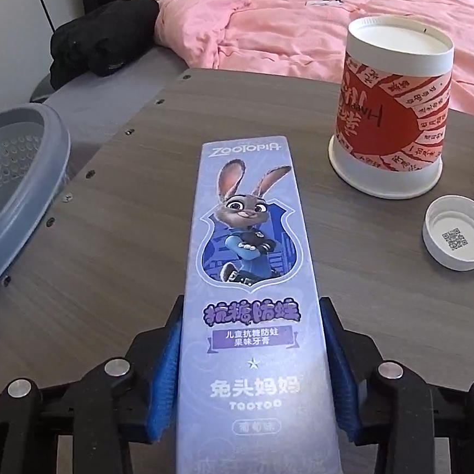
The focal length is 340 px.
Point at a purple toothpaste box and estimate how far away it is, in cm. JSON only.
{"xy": [255, 399], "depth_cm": 8.2}
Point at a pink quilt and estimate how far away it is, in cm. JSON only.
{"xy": [279, 14], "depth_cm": 60.7}
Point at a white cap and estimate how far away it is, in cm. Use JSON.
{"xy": [459, 232], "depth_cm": 15.0}
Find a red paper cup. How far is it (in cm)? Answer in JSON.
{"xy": [386, 143], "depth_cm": 15.0}
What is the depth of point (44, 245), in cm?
18.5
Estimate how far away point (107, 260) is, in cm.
17.2
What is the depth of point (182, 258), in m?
0.166
